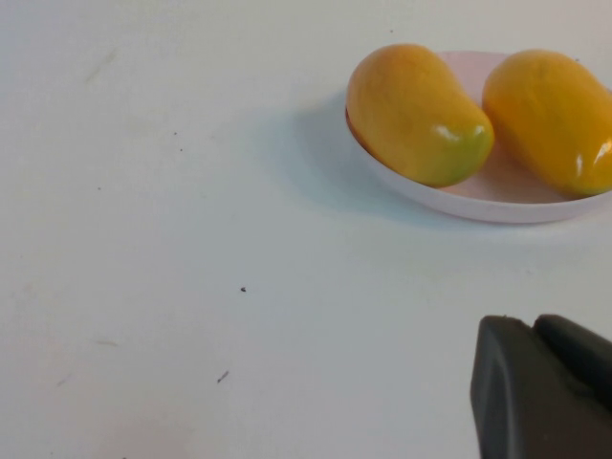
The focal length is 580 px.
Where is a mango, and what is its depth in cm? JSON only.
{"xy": [413, 117], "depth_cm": 29.9}
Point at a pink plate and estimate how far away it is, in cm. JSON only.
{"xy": [502, 193], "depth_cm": 33.2}
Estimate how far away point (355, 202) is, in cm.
33.6
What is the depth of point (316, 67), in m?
0.458
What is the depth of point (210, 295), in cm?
28.5
